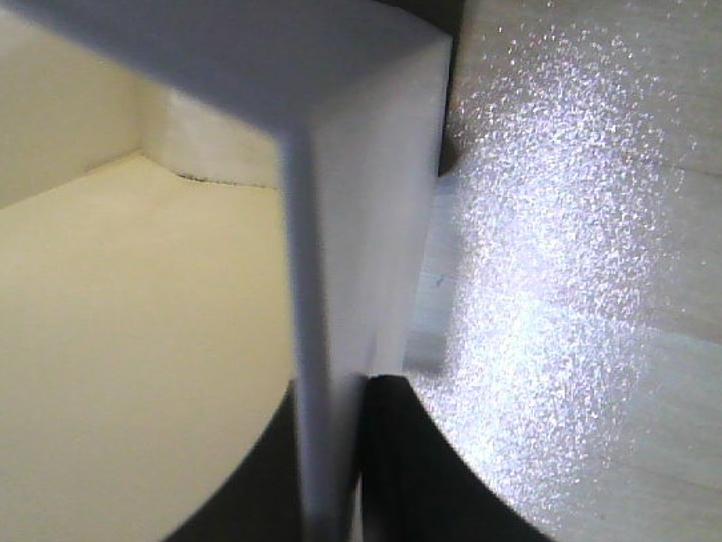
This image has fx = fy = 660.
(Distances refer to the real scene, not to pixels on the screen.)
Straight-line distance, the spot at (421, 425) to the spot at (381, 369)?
0.012 m
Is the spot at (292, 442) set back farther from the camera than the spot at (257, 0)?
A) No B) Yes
A
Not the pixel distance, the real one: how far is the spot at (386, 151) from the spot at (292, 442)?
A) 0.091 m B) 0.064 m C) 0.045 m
C
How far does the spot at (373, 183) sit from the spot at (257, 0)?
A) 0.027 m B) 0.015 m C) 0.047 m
C
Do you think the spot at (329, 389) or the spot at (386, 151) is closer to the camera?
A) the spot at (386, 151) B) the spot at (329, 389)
B
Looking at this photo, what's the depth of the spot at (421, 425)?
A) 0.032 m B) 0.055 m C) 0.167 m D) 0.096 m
D
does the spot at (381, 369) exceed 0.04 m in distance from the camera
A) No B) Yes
B
